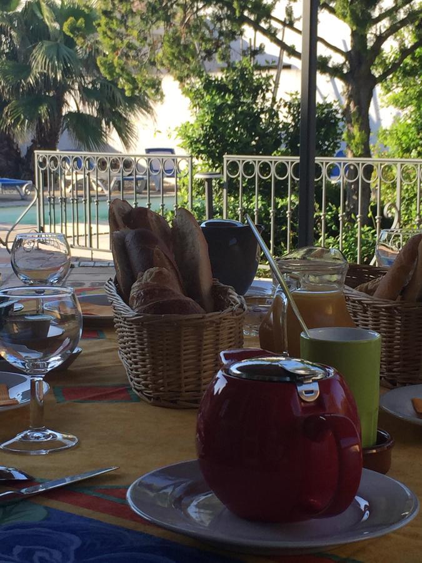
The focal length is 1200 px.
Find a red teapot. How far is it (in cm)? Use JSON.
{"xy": [279, 437], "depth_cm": 93.5}
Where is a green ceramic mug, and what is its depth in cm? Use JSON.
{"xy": [351, 366], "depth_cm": 111.1}
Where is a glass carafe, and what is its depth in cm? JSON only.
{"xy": [314, 291], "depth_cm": 135.0}
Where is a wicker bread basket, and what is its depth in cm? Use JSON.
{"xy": [176, 347], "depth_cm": 132.9}
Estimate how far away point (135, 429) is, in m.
1.26
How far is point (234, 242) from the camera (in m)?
1.81
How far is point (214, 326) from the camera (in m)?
1.35
